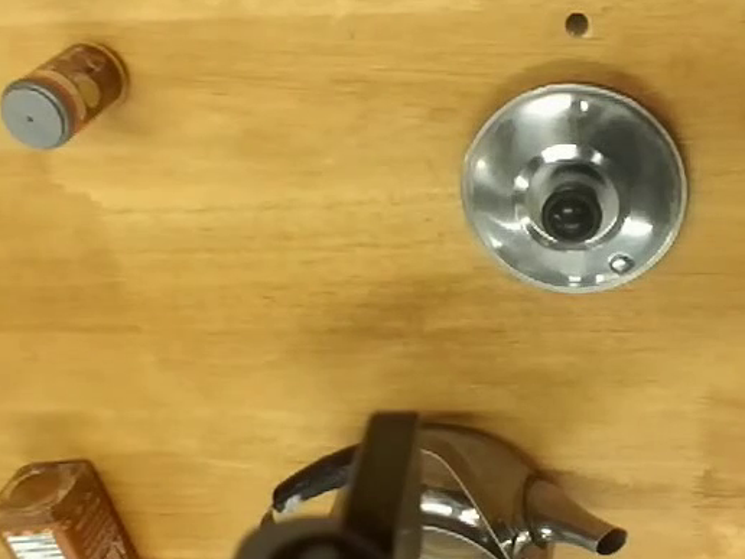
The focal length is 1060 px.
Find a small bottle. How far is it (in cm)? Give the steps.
Pixel: (72, 87)
Edge pixels: (44, 62), (84, 127)
Size in the image = √((84 - 44)² + (127 - 62)²) = 76 px
Actual size ≈ 2.9 cm
Depth = focal length · actual size / size in the image = 1060 · 2.9 / 76 = 40.4 cm
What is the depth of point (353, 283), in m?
0.496
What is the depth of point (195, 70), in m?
0.450
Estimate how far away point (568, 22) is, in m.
0.421
